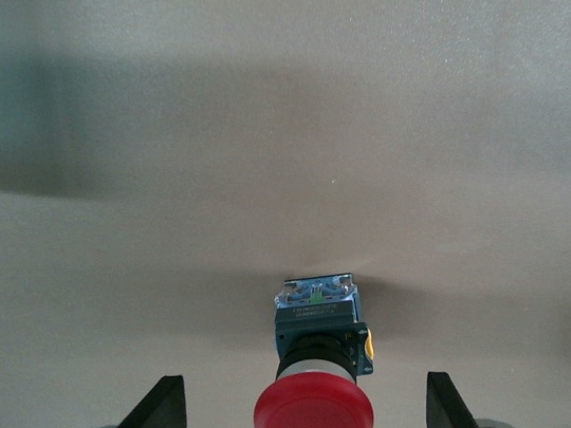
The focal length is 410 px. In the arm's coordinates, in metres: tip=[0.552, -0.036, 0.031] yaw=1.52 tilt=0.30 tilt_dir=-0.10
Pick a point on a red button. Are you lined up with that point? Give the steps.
Red button: pixel (313, 420)
Going straight down, the gripper lands at: (308, 383)
Error right in the picture ≈ 0.004 m
Error up in the picture ≈ 0.017 m, after correcting for the viewing angle (in raw pixels, the point is below the landing spot)
Picture right, in the arm's axes = (cos(yaw), sin(yaw)) = (cos(1.52), sin(1.52)) = (0.051, 0.999)
Picture up, in the arm's axes = (-sin(yaw), cos(yaw)) = (-0.999, 0.051)
Move = error right * picture right + error up * picture up = 0.004 * (0.051, 0.999) + 0.017 * (-0.999, 0.051) = (-0.017, 0.005) m
Goal = tip + move = (0.552, -0.036) + (-0.017, 0.005) = (0.535, -0.031) m
Length of the move = sqrt((-0.017)^2 + 0.005^2) = 0.018 m
Lined up (within 0.02 m)? 0.018 < 0.02, so yes
